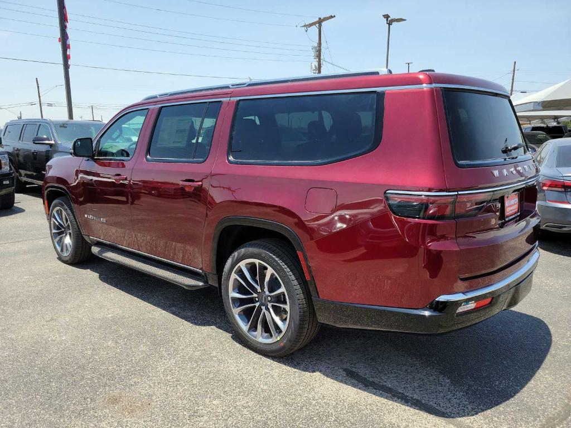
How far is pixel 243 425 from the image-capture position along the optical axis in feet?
8.02

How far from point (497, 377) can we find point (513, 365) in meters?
0.24

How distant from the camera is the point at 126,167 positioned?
4.20m

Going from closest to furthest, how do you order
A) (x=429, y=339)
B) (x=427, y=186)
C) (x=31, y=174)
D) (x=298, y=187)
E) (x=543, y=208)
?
(x=427, y=186) < (x=298, y=187) < (x=429, y=339) < (x=543, y=208) < (x=31, y=174)

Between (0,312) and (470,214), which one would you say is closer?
(470,214)

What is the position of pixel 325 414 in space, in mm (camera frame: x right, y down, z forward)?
(234, 1162, 2541)

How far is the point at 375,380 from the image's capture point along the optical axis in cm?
291

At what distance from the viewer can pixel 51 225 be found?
555 centimetres

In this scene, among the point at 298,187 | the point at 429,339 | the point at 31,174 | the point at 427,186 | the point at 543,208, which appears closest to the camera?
the point at 427,186

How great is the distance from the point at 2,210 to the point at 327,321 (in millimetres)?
9222

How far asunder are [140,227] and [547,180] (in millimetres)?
5221

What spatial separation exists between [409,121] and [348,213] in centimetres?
62

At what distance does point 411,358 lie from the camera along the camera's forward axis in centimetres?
320

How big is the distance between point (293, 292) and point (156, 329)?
1.41 metres

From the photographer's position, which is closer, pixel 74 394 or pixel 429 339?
pixel 74 394

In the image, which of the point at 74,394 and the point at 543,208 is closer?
the point at 74,394

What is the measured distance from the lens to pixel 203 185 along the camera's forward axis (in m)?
3.41

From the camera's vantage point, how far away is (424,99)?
2.45 meters

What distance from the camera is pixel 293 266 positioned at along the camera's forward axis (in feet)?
9.57

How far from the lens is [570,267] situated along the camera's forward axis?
5348 millimetres

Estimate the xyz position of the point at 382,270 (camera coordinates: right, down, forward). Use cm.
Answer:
(55, 32, 248)

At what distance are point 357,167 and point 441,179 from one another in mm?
486

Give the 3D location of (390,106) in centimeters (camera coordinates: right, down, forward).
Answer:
(61, -63, 255)
